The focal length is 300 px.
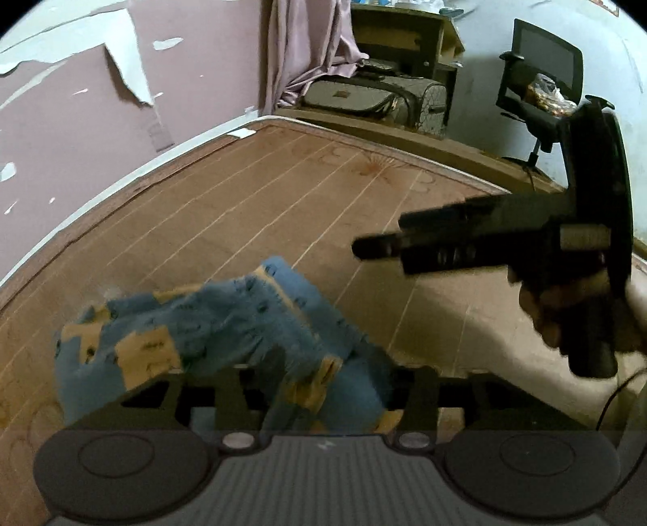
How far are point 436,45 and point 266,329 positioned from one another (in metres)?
0.874

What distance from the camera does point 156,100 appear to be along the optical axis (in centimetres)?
40.4

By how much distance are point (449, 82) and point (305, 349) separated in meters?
1.775

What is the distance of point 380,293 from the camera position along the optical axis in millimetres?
283

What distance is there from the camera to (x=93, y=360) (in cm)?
14.7

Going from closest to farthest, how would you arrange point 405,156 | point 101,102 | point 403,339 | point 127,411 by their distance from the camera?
point 127,411 → point 403,339 → point 101,102 → point 405,156

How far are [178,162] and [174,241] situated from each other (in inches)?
8.73

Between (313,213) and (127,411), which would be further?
(313,213)

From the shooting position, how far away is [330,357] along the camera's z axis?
8.04 inches

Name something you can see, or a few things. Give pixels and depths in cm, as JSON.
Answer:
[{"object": "blurred pants", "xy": [210, 324], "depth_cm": 18.5}]

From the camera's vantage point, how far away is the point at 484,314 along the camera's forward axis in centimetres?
27.5

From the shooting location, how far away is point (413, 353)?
9.44 inches

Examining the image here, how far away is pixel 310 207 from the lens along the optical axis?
0.379 metres

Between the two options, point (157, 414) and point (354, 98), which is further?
point (354, 98)

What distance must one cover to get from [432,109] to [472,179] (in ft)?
0.824

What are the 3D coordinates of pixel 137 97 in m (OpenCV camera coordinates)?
(-0.320, -0.306, 0.362)

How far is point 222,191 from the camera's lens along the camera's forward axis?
0.390 m

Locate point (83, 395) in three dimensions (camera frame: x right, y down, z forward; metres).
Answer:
(-0.148, 0.071, 0.127)
